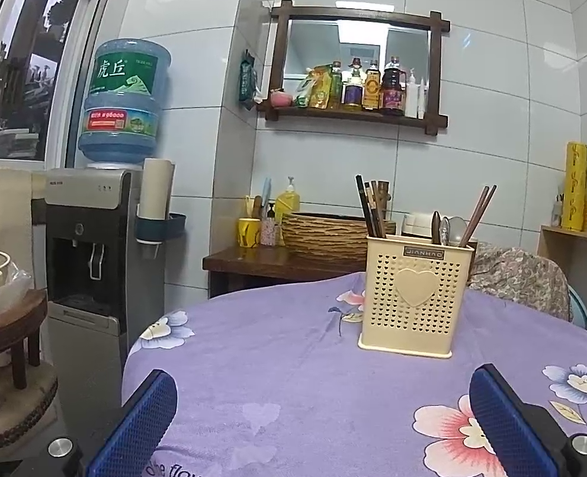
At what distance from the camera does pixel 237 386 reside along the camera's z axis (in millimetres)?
356

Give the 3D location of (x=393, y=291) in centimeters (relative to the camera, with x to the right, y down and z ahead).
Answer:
(13.0, 6.9, 45.9)

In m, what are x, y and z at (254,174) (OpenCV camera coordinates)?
(-0.165, -0.273, 1.532)

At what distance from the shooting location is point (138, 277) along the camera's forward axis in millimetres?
1018

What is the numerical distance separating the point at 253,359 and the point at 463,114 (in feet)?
4.542

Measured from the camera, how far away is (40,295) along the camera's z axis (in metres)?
0.505

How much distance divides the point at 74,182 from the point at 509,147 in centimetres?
162.6

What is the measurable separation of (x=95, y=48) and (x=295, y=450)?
4.576 ft

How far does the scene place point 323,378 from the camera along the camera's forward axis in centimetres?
38.6

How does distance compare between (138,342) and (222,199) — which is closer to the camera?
(138,342)

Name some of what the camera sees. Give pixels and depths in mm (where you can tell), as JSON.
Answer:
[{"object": "cream perforated utensil holder", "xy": [415, 295], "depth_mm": 452}, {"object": "purple flowered cloth", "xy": [323, 437], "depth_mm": 276}, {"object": "water dispenser", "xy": [98, 253]}]

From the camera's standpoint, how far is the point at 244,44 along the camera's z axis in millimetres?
1214

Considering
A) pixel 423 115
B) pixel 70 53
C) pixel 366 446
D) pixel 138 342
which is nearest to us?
pixel 366 446

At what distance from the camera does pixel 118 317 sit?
3.094ft

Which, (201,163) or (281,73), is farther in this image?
(281,73)

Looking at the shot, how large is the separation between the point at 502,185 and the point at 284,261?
0.988 m

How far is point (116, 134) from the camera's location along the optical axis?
3.081 feet

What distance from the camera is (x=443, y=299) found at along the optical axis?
44.3cm
